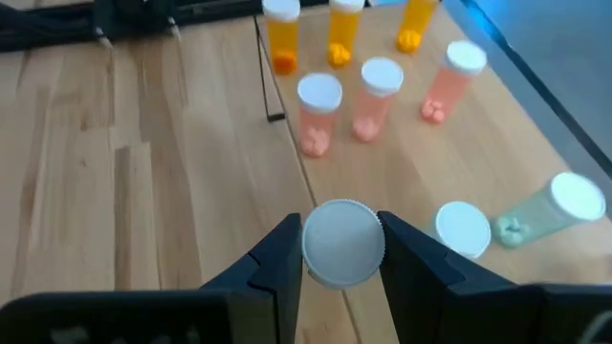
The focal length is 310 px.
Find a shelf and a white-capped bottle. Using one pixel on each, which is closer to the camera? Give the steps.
Shelf: pixel (402, 182), depth ≈ 22.4 cm
White-capped bottle: pixel (343, 243), depth ≈ 9.5 cm
Comparison: 9.5 < 22.4
Closer: white-capped bottle
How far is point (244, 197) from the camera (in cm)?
37.1
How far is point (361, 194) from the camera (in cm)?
21.9
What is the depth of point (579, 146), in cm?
149.0
